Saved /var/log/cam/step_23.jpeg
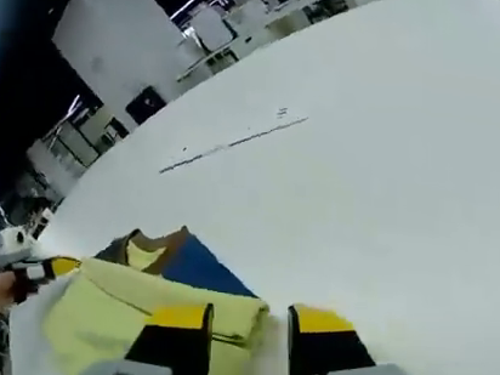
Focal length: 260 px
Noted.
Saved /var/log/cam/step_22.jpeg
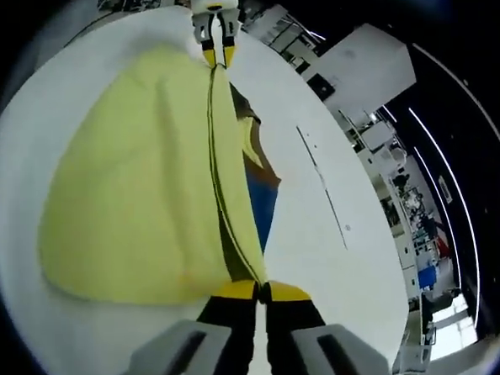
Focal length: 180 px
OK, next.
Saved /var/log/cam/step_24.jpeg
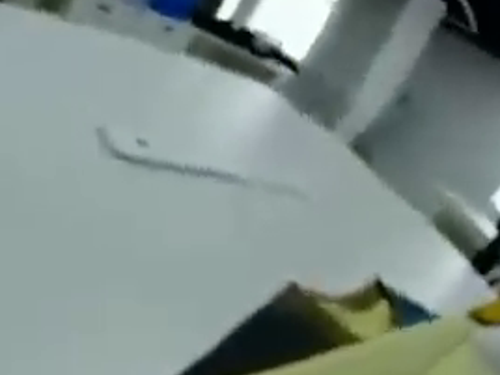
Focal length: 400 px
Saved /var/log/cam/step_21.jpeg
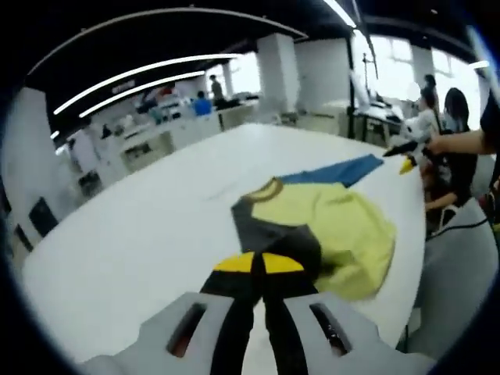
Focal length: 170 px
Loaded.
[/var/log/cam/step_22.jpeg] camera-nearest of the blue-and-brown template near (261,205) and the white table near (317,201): blue-and-brown template
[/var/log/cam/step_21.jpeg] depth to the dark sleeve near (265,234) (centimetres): 33.3
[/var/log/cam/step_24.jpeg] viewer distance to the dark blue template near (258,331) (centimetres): 19.4
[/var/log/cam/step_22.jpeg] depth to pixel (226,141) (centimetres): 18.1
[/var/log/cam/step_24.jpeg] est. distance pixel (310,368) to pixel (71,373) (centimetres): 10.7
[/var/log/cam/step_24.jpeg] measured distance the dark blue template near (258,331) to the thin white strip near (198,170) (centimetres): 17.6
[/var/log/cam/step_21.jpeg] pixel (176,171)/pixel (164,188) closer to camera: pixel (164,188)
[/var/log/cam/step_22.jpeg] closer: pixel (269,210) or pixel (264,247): pixel (264,247)
